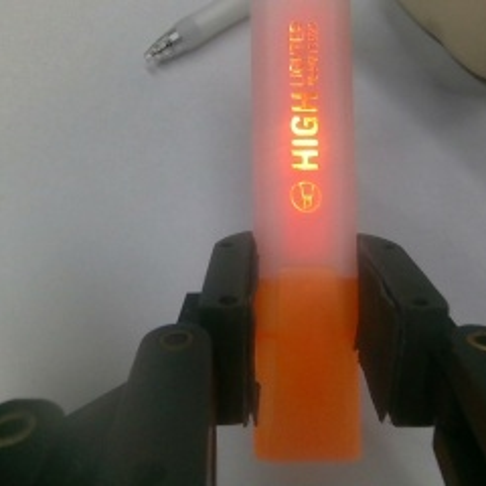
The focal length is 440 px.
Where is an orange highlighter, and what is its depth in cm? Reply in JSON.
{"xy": [308, 420], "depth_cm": 8.2}
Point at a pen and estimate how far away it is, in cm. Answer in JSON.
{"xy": [209, 21], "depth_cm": 17.4}
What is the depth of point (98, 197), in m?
0.163
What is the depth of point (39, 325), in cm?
15.0
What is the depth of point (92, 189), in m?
0.164
